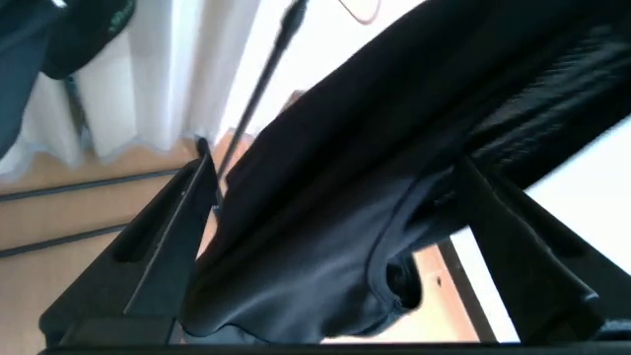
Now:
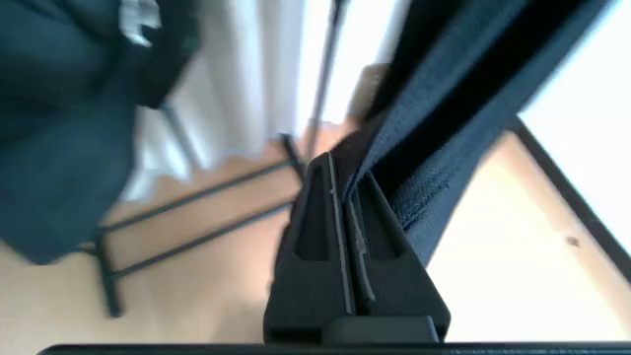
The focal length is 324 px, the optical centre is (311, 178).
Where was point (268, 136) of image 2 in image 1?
[182, 135]
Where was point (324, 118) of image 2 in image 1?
[247, 131]
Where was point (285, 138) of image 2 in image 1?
[199, 141]
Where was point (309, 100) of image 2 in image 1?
[234, 109]
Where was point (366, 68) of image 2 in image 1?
[295, 92]
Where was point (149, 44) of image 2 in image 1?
[65, 6]
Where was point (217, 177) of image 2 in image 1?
[114, 167]
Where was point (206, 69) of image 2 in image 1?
[128, 50]
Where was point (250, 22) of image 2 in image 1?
[191, 17]
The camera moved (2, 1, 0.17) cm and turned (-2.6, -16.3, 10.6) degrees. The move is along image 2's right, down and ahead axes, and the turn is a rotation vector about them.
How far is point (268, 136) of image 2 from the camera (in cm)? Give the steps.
In image 1: (182, 135)
Lens distortion: small
Without the rotation = (182, 135) rotated by (2.6, 16.3, -10.6) degrees = (273, 138)
Disparity in x = 273 - 268 = 5 px, too small to triangulate
Estimated depth ~ 135.1 cm
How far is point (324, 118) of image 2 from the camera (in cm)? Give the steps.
In image 1: (247, 131)
Lens distortion: small
Without the rotation = (247, 131) rotated by (2.6, 16.3, -10.6) degrees = (331, 121)
Disparity in x = 331 - 324 = 7 px, too small to triangulate
Estimated depth ~ 137.9 cm
